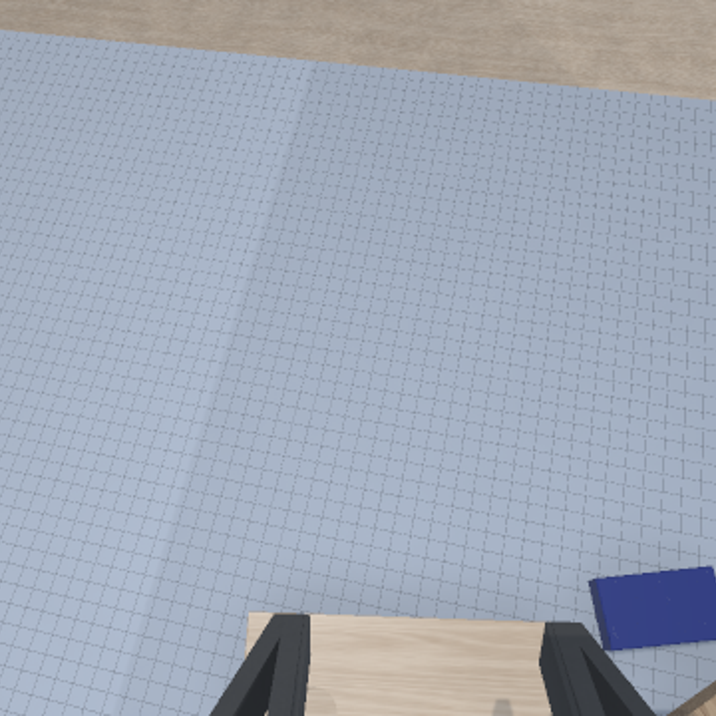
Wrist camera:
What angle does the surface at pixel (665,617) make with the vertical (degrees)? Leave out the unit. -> 90
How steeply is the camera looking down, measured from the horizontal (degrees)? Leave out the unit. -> 67
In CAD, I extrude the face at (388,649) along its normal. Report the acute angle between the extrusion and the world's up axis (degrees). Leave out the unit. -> 0
